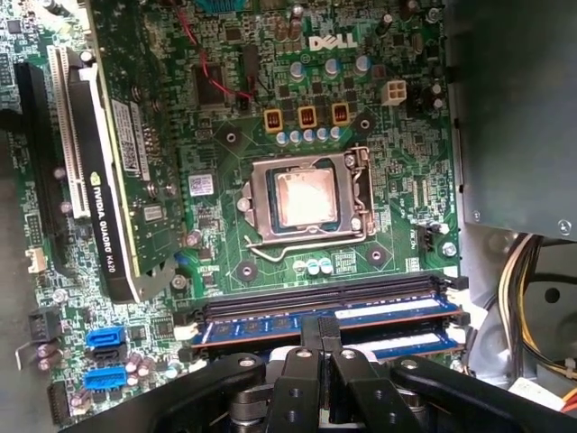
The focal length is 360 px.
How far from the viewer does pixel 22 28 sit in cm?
18.5

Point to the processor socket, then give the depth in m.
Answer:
(307, 200), 0.196 m

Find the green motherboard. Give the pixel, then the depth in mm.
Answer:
[225, 234], 201 mm

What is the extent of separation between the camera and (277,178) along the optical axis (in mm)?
195

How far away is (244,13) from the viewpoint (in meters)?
0.191

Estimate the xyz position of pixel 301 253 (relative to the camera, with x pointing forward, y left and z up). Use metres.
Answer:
(0.203, -0.007, -0.019)

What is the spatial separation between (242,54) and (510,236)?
0.626 feet

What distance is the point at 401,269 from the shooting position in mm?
208

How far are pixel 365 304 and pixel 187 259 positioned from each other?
102 mm

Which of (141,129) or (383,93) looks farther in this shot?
(383,93)

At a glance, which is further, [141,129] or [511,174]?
[511,174]

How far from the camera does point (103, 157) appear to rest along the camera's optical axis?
0.412ft

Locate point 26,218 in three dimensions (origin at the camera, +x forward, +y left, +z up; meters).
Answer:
(0.194, 0.144, 0.001)

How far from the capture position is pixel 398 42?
0.643 ft

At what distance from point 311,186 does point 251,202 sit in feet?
0.113

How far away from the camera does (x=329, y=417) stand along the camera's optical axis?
120 millimetres

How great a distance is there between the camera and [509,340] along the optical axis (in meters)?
0.219

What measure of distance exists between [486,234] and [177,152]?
0.190 meters

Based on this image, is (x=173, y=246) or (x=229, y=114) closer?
(x=173, y=246)
